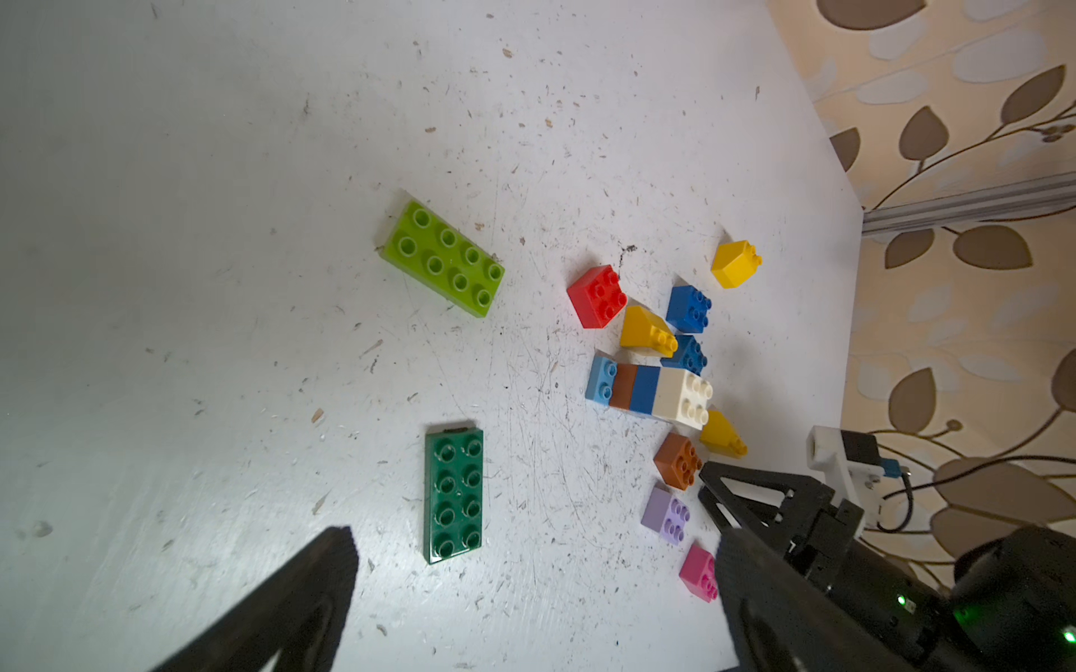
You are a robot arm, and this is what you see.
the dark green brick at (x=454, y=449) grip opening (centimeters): 3.2
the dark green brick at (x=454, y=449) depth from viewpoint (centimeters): 20.2
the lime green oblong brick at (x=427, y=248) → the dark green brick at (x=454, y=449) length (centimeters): 10.1
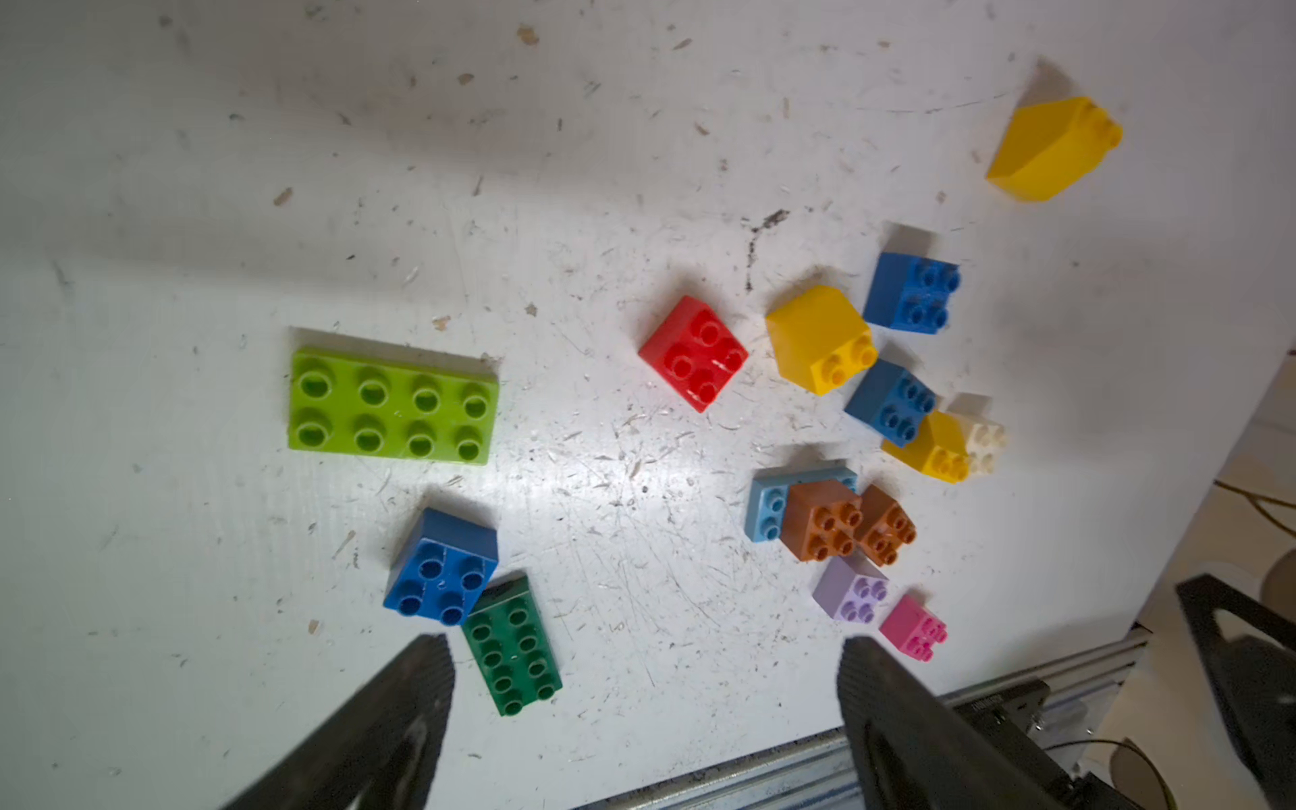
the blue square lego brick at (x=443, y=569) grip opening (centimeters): 3.3
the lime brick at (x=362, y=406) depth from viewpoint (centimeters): 15.2
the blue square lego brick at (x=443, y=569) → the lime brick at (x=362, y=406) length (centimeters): 6.2
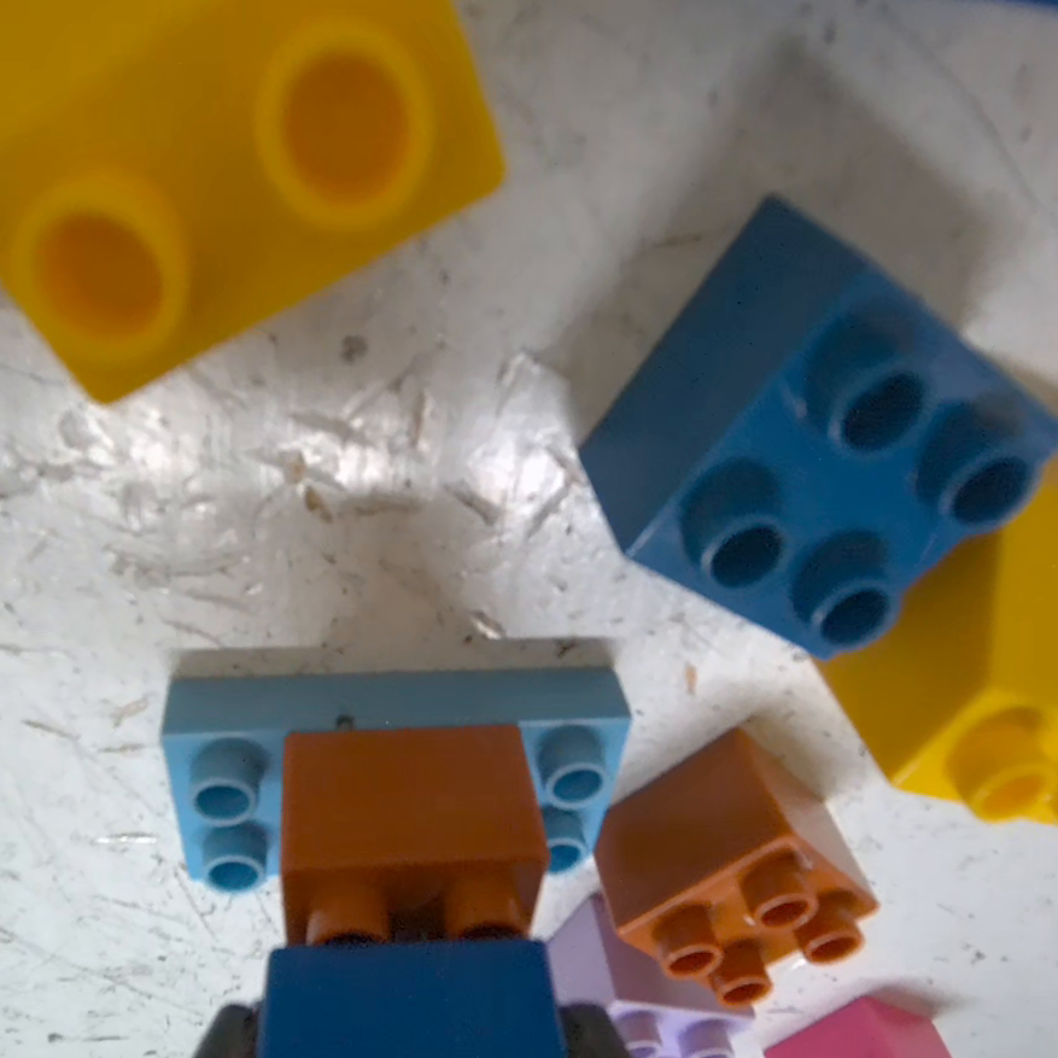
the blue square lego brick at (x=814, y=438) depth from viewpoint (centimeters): 7.3
